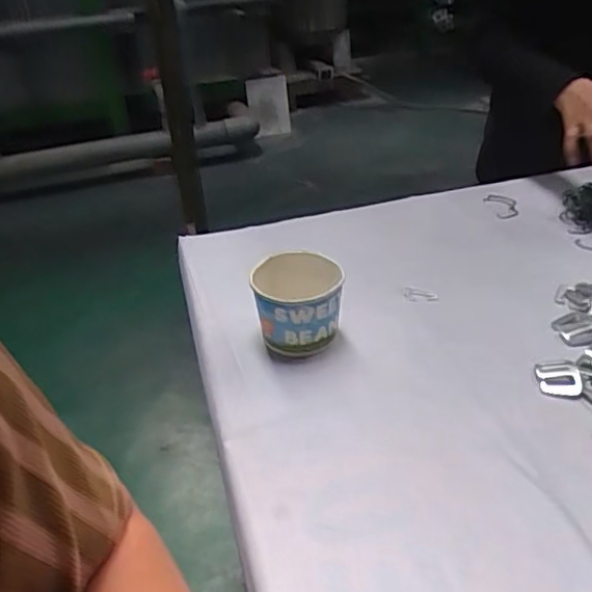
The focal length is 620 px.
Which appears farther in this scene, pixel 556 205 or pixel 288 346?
pixel 556 205

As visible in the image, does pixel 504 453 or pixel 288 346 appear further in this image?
pixel 288 346

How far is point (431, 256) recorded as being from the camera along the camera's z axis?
2.579 ft

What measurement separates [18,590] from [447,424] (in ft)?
1.265

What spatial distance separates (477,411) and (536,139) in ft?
2.511

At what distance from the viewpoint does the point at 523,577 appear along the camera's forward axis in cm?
42.2

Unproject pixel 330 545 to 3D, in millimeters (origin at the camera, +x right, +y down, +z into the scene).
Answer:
(26, 184, 456)

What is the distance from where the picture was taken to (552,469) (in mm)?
497

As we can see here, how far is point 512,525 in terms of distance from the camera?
45.5cm

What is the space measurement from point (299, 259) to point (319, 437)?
195 mm

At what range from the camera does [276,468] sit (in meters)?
0.521

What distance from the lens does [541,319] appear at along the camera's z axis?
65.4 centimetres

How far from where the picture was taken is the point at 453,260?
762 millimetres

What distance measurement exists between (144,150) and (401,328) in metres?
2.323

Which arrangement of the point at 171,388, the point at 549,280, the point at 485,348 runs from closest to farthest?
the point at 485,348
the point at 549,280
the point at 171,388

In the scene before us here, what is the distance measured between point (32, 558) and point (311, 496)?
0.269 metres

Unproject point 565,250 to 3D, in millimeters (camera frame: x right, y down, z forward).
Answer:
(336, -56, 771)

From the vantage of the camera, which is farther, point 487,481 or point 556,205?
point 556,205

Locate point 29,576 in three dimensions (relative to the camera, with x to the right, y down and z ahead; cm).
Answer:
(-11.2, 11.8, 26.1)

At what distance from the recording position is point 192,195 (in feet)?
5.453

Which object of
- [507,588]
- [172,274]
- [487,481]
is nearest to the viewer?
[507,588]

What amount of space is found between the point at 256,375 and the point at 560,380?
291 mm

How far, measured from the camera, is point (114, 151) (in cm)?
280.4
